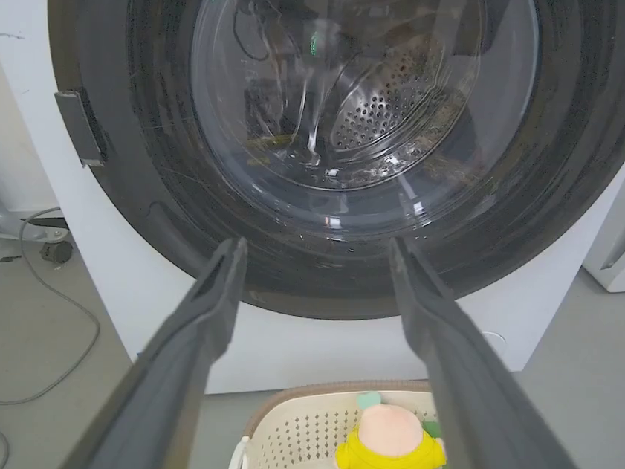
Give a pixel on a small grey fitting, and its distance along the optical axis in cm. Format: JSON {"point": [76, 128], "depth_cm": 28.6}
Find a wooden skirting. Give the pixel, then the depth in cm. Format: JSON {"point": null, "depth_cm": null}
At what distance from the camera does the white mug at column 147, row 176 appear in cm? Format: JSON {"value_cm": null}
